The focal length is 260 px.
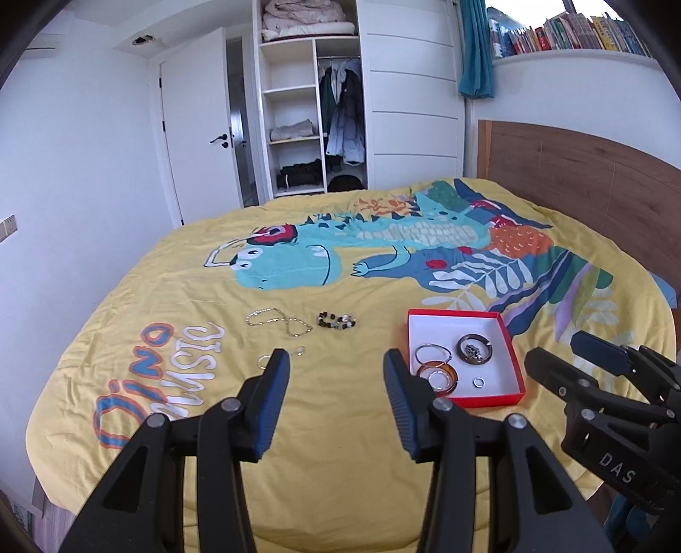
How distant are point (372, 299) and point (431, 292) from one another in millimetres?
146

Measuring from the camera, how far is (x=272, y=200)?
130.0 centimetres

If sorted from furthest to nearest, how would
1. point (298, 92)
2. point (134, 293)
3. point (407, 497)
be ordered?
point (298, 92)
point (134, 293)
point (407, 497)

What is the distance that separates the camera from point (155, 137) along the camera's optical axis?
1.707 meters

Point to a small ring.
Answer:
(300,351)

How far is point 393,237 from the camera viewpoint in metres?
0.861

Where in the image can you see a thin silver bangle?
(432,353)

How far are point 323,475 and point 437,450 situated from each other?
296mm

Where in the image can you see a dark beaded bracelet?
(336, 321)

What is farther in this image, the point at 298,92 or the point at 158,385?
the point at 298,92

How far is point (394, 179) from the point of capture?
1.654 m

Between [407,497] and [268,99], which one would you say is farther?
[268,99]

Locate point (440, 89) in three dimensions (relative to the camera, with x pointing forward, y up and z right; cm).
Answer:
(130.2, 134.7, 70.5)

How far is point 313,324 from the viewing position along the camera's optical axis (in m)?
0.551

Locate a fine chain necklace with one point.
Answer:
(277, 318)

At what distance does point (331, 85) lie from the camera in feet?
4.549

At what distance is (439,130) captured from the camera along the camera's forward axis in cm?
147.6

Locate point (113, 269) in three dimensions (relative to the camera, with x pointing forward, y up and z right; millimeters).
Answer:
(1354, 128, -1597)

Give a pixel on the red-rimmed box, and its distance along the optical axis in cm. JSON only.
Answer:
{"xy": [496, 400], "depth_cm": 32.6}

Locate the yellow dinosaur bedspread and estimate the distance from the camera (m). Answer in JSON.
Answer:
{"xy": [341, 447], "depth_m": 0.320}

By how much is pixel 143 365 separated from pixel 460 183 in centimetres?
141.6

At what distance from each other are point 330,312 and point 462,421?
51.2 centimetres

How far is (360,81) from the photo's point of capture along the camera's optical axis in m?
1.305
